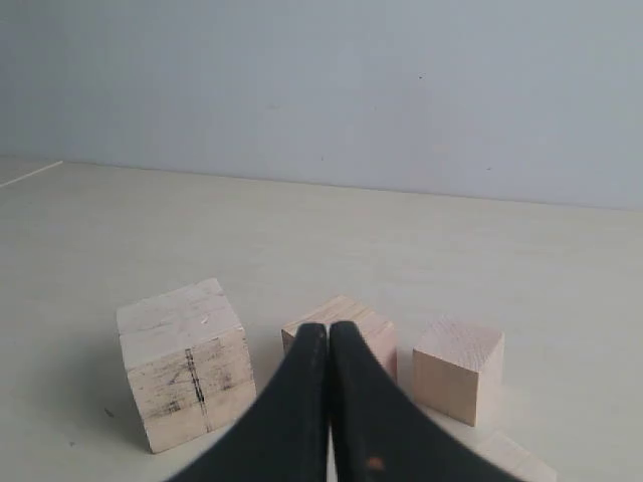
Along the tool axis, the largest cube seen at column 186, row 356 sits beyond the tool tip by 17.6 cm.
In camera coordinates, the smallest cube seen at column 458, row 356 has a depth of 33.6 cm.
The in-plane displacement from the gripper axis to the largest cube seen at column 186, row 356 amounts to 8.7 cm left and 12.5 cm down.
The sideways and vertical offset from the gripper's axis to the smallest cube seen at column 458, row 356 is 9.4 cm right and 12.9 cm down.
